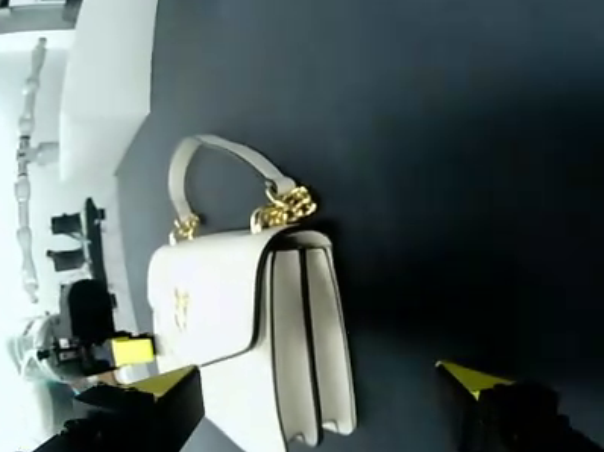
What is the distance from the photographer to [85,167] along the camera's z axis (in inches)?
22.55

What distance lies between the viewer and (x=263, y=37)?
213mm

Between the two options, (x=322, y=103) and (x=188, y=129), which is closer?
(x=322, y=103)

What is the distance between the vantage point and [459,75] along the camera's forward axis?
0.12m

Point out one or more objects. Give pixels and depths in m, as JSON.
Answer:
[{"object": "bag", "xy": [255, 313], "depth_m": 0.143}]

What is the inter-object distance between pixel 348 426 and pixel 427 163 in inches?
6.18

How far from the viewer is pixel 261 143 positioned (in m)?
0.22

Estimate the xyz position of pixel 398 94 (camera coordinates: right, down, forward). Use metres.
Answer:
(0.045, -0.063, 0.139)

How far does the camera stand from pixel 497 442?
0.06 m

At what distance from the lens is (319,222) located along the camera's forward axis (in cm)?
18.4

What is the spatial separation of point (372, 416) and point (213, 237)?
0.15 metres

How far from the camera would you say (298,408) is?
0.15 metres

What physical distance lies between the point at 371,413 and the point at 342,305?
69 mm

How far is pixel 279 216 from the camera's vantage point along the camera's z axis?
0.571 ft

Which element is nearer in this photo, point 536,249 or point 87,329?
point 536,249

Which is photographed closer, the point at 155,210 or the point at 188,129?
the point at 188,129

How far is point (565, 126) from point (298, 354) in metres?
0.16

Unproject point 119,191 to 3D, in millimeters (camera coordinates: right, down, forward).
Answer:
(-405, -81, 629)
